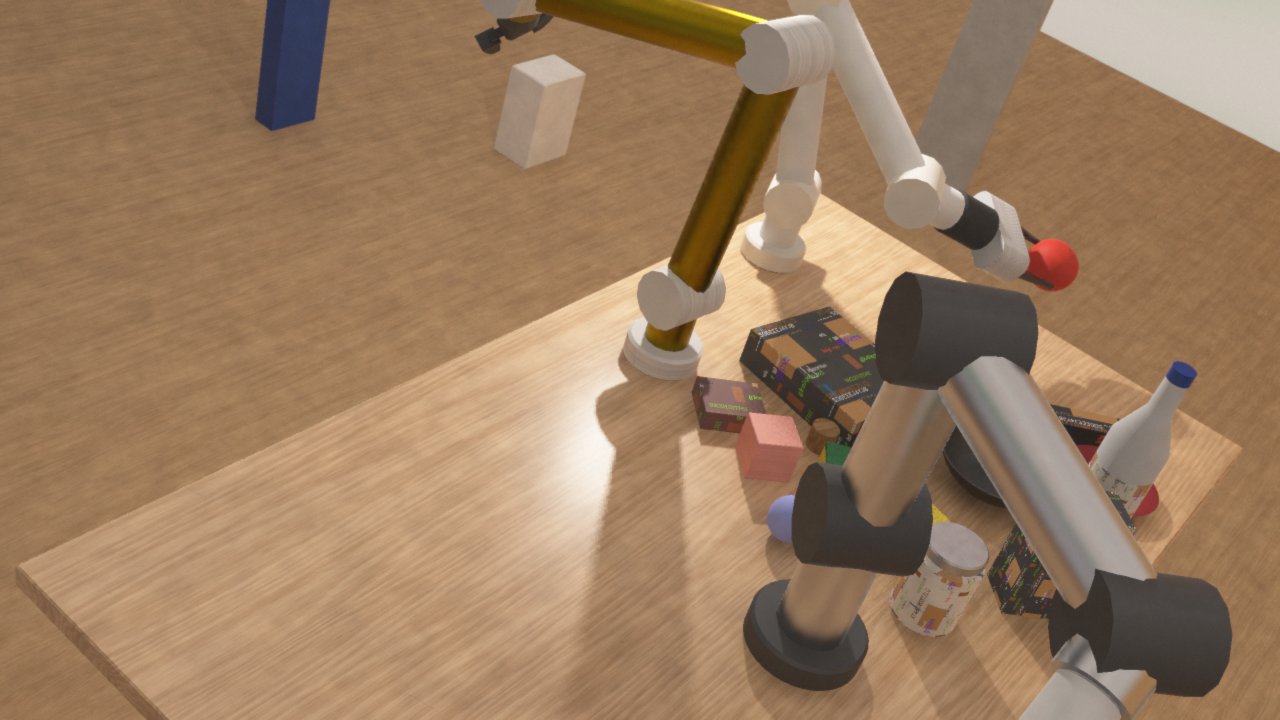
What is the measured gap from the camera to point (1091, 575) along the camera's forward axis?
1178 millimetres

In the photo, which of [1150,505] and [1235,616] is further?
[1235,616]

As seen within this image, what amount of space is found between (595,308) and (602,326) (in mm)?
42

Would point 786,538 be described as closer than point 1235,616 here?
Yes

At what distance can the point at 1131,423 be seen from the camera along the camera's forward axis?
166.0cm

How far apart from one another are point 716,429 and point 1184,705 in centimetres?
166.2

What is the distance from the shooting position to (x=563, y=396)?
177.1cm

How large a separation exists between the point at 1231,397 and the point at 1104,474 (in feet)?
8.460

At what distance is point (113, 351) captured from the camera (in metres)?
2.939

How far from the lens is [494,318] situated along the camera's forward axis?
3.383 meters

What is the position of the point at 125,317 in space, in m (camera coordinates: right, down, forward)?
(-1.130, -0.093, 3.036)

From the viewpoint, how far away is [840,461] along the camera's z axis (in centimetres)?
174.3

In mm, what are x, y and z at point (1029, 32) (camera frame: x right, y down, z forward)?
(1180, -993, 4189)

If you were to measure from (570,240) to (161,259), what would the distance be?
1.072m

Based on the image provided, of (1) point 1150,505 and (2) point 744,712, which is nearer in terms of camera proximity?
(2) point 744,712

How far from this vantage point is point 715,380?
1.833 m

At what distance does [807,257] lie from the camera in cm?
221.6

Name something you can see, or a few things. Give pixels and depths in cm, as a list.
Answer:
- cube [768,447]: 170.4 cm
